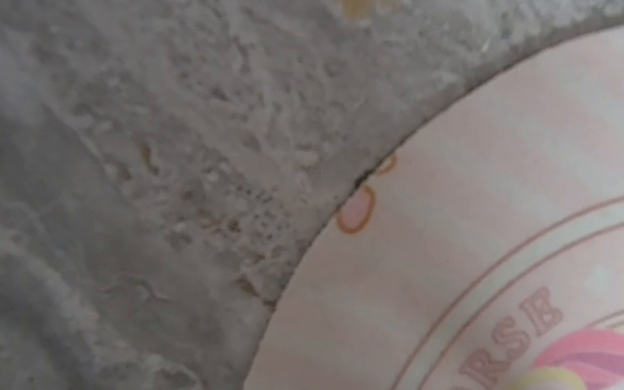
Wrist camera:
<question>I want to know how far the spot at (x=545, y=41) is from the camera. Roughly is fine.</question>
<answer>About 7 cm.</answer>
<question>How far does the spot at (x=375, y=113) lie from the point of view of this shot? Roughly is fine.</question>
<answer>About 7 cm.</answer>
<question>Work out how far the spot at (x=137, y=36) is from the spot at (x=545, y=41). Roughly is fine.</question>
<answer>About 6 cm.</answer>
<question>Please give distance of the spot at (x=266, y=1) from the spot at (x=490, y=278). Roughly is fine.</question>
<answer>About 5 cm.</answer>
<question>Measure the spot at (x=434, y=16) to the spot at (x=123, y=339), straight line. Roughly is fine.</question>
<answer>About 7 cm.</answer>
